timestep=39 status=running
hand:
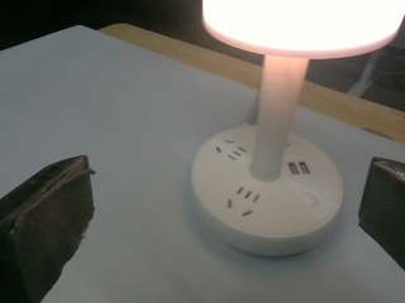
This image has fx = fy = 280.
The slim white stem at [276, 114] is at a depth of 16.6 cm.
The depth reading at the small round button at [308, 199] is 19.4 cm.
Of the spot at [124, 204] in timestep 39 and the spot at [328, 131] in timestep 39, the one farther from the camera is the spot at [328, 131] in timestep 39.
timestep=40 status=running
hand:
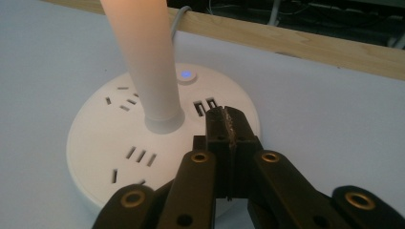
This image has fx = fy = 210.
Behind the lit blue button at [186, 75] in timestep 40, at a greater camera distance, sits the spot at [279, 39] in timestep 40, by 13.0 cm.
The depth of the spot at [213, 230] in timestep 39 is 19.8 cm.
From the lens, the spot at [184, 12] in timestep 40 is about 33.5 cm away.
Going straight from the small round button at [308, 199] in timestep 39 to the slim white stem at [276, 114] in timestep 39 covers 7.0 cm.
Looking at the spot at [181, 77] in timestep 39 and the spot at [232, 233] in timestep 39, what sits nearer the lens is the spot at [232, 233] in timestep 39.
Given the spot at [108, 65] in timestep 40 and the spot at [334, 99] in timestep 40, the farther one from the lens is the spot at [108, 65] in timestep 40.
